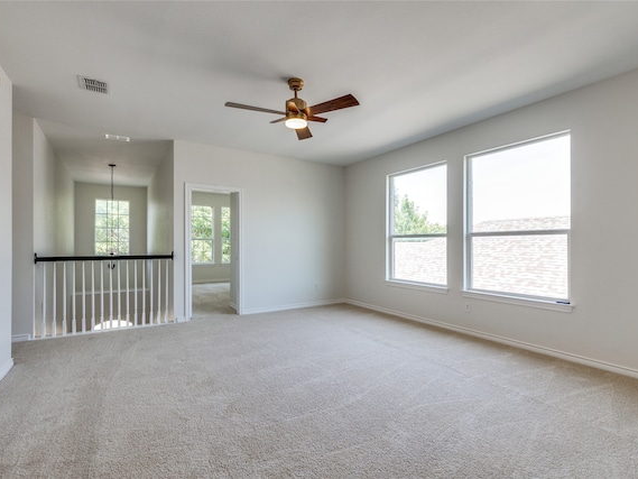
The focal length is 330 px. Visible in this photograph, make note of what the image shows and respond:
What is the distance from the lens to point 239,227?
539 centimetres

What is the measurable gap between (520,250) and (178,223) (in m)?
4.57

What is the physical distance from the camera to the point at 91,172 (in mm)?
7317

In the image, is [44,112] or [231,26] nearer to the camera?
[231,26]

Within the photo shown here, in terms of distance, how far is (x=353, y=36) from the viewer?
244 cm

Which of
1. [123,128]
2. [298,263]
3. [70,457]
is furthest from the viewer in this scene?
[298,263]

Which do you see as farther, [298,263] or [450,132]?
[298,263]

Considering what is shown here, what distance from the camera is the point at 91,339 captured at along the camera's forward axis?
3982 mm

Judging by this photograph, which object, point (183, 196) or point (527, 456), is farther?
point (183, 196)

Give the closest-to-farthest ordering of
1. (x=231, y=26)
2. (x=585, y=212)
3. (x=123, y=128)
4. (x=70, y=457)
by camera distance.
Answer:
(x=70, y=457)
(x=231, y=26)
(x=585, y=212)
(x=123, y=128)

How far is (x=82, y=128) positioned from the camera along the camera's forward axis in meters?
4.36

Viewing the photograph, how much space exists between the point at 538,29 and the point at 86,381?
4.46 metres

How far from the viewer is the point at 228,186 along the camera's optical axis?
208 inches

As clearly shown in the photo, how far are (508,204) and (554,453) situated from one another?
2.75 m

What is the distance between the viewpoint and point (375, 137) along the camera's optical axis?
4732mm

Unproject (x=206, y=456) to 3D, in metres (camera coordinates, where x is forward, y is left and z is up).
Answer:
(1.81, 0.63, -1.20)

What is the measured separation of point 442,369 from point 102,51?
397 cm

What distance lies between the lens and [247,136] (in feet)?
15.3

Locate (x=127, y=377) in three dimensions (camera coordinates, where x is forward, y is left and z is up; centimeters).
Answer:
(284, 169, -121)

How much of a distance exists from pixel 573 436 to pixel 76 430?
10.1ft

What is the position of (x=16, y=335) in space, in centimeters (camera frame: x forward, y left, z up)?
(386, 364, -116)

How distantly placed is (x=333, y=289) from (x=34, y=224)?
4.66m

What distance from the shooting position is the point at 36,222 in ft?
13.5
